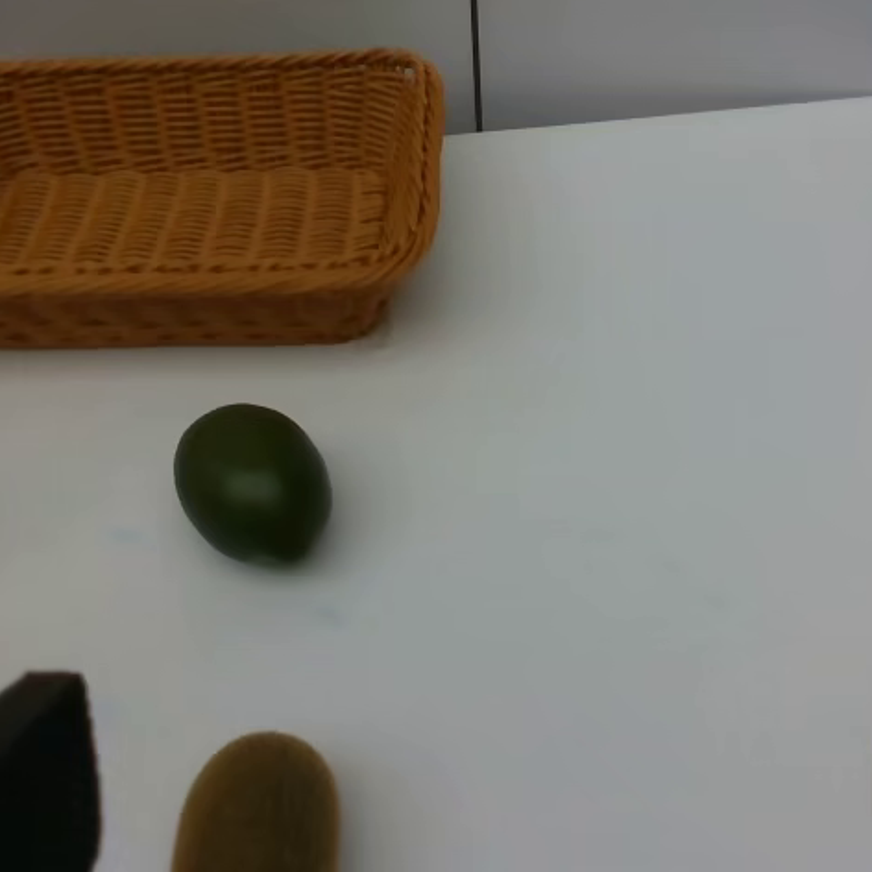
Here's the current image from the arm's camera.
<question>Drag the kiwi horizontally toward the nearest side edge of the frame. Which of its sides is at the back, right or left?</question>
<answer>Right.</answer>
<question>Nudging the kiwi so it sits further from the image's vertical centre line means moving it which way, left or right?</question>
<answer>Left.</answer>
